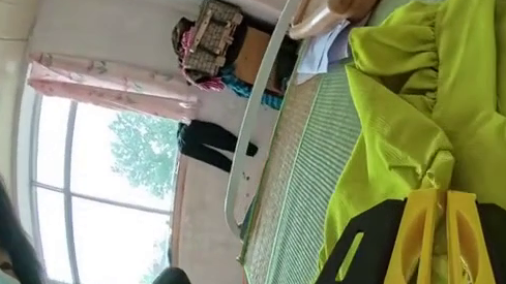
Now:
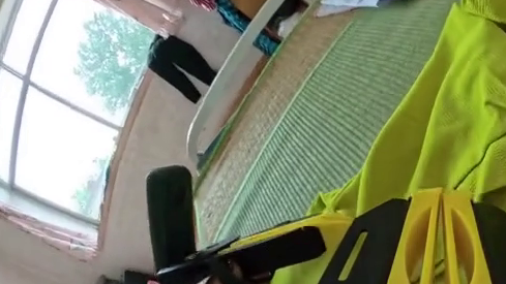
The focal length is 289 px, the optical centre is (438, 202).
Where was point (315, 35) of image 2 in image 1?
[299, 103]
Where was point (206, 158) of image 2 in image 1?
[245, 227]
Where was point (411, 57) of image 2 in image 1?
[357, 115]
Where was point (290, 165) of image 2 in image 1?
[299, 226]
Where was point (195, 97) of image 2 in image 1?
[232, 167]
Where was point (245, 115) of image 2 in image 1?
[266, 184]
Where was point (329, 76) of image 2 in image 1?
[311, 143]
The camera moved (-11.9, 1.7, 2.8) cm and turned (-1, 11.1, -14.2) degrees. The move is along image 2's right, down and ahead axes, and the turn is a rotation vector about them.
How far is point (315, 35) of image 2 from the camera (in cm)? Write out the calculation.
Match in image 1: (299, 103)
Lens distortion: too large to triangulate
Depth ~ 52.8 cm
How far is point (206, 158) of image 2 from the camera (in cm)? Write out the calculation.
Match in image 1: (245, 227)
Lens distortion: too large to triangulate
Depth ~ 66.4 cm
